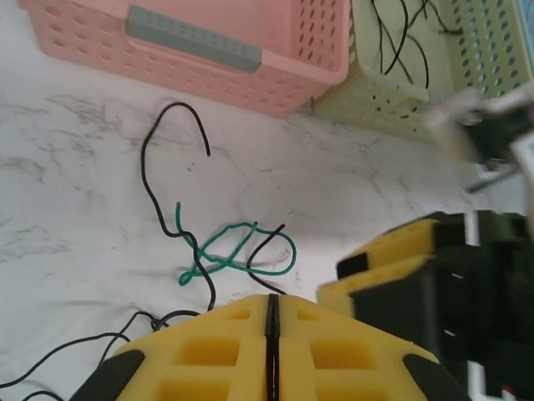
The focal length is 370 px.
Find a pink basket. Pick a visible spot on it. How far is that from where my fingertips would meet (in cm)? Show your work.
Where the fingertips would meet: pixel (274, 315), depth: about 9.5 cm
Pink basket: pixel (289, 19), depth: about 35.2 cm
Forward = object depth - fingertip depth = 35.2 - 9.5 = 25.7 cm
Right of the fingertips: about 1.7 cm
Down from the fingertips: about -20.4 cm
Distance = sqrt(forward^2 + right^2 + down^2) = sqrt(25.7^2 + 1.7^2 + (-20.4)^2) = 32.9 cm
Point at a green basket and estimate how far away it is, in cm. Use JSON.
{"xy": [486, 58], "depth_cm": 39.5}
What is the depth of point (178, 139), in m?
0.281
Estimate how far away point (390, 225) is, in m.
0.341
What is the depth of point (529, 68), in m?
0.354
